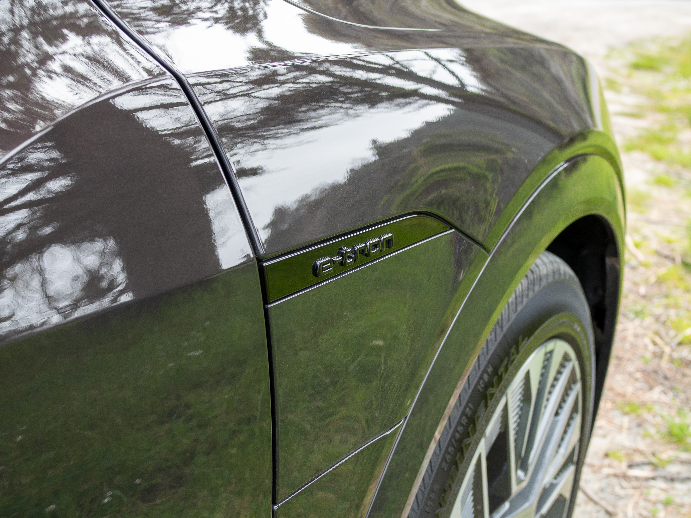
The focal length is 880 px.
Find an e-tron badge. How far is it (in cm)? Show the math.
Location: (352, 255)
Opposite edges: (311, 271), (392, 239)
Apparent size = √((392 − 311)² + (271 − 239)²) = 87 px
True size ≈ 9.8 cm
Distance = focal length × true size ÷ apparent size = 880 × 9.8 ÷ 87 = 99.1 cm
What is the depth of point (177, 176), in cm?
87.7
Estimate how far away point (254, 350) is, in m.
0.92
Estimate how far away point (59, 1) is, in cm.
91.9
